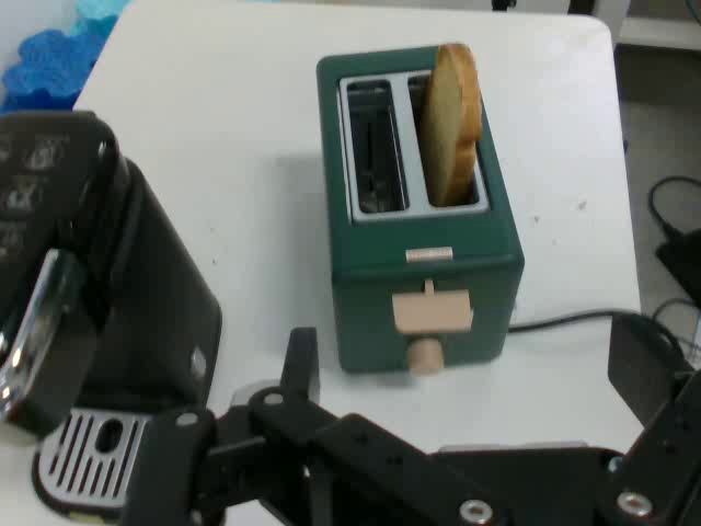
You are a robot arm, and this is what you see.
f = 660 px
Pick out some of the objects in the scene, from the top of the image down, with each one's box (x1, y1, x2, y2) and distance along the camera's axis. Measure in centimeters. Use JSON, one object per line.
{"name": "blue plastic object", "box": [2, 30, 108, 112], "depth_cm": 82.0}
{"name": "bread slice", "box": [420, 44, 482, 207], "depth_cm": 45.9}
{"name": "green toaster", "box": [317, 47, 525, 374], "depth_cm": 43.4}
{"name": "black coffee machine", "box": [0, 112, 221, 517], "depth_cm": 39.7}

